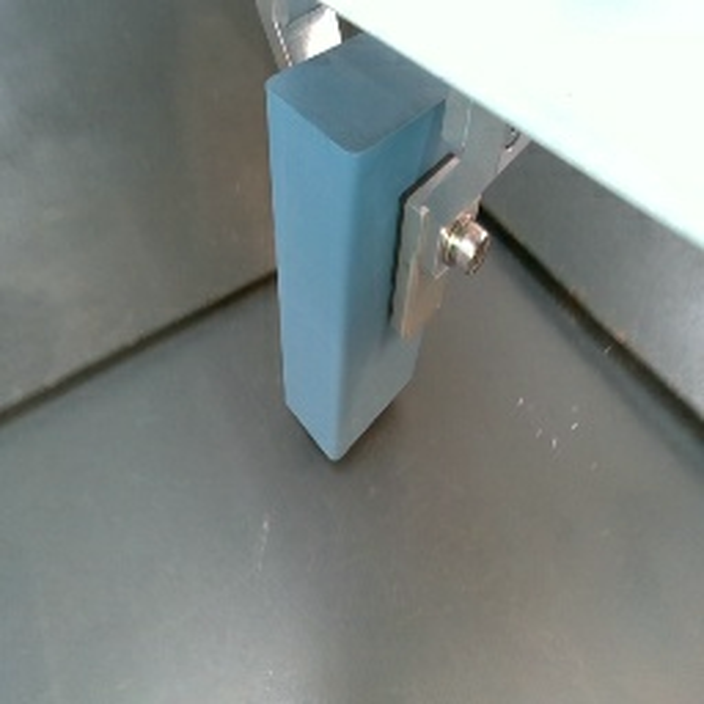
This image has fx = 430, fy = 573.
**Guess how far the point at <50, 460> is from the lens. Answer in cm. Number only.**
17.7

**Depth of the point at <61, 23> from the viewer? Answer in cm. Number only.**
17.9

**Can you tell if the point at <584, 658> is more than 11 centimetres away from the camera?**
yes

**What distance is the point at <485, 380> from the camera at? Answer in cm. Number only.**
20.4

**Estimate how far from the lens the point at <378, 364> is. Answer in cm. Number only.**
16.2

